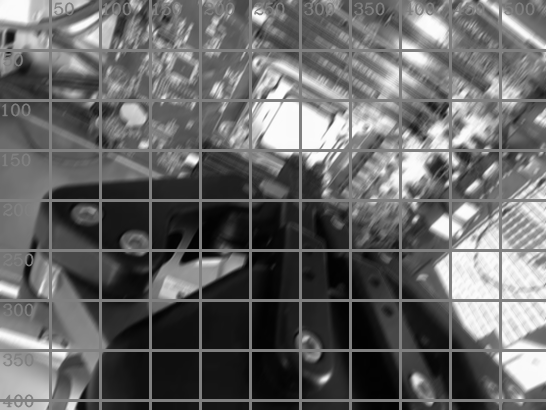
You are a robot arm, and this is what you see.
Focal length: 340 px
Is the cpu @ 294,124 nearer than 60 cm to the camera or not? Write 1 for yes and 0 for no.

1

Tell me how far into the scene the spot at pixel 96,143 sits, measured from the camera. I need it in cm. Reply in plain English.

Roughly 26.8 cm.

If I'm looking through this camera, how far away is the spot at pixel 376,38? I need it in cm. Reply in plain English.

The depth is 22.4 cm.

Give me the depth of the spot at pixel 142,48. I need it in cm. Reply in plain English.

Its depth is about 23.5 cm.

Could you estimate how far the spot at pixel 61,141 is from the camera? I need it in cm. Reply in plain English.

The spot at pixel 61,141 sits about 25.8 cm away.

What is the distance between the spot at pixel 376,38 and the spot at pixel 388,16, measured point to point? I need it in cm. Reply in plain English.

1.4 cm or so.

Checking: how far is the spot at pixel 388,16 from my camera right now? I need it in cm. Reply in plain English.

Estimated at 21.5 cm.

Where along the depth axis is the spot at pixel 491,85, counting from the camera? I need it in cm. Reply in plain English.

It's about 24.1 cm away.

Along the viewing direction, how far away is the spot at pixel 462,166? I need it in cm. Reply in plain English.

The spot at pixel 462,166 sits about 27.6 cm away.

